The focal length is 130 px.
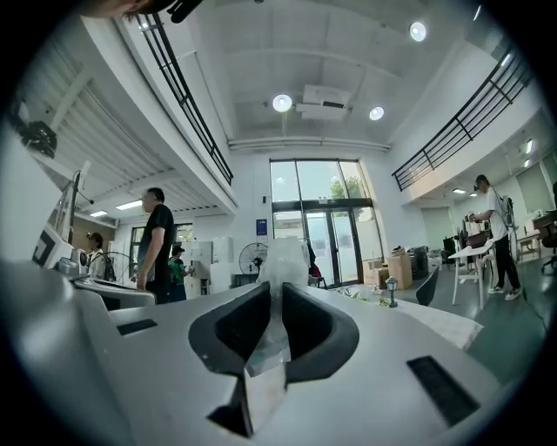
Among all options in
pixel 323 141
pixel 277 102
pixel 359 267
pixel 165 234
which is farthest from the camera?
pixel 323 141

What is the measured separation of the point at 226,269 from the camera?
289.6cm

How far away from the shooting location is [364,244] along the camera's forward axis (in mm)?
3900

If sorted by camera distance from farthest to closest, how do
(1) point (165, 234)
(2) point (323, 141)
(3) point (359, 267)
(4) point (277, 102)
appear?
1. (2) point (323, 141)
2. (3) point (359, 267)
3. (4) point (277, 102)
4. (1) point (165, 234)

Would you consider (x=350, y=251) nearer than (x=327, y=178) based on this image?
Yes

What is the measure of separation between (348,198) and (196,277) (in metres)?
5.339

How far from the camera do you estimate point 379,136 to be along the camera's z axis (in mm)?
4282

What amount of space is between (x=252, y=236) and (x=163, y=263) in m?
2.874

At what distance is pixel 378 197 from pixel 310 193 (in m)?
2.512

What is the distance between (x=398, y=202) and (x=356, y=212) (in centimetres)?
187.3

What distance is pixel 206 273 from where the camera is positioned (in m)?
2.953

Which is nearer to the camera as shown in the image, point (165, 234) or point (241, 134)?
point (165, 234)

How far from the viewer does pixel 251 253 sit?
3.476 meters

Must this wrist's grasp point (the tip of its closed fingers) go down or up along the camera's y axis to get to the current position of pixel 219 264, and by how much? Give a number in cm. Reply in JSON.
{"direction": "down", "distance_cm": 100.8}

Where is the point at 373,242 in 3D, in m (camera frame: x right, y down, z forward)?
(3.289, 0.766, 3.921)

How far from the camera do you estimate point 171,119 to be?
1153 mm

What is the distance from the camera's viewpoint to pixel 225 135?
12.454 feet

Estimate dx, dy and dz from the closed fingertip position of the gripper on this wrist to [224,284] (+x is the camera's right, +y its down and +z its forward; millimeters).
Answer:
(-1239, 1450, 2683)

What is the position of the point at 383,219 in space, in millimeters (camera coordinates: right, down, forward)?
(3583, -13, 3791)

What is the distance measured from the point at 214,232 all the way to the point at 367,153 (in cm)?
655.0

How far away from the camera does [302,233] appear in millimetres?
4005

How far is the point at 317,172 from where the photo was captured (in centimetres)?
464.9

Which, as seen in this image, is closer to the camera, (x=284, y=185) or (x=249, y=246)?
(x=249, y=246)

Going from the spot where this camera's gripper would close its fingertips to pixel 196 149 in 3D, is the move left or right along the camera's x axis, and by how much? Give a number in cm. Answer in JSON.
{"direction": "left", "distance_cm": 124.2}

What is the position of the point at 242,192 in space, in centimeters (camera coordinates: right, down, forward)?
(-114.6, -90.7, 409.1)

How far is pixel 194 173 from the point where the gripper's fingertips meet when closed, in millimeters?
2283

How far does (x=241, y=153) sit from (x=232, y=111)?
1.547 m
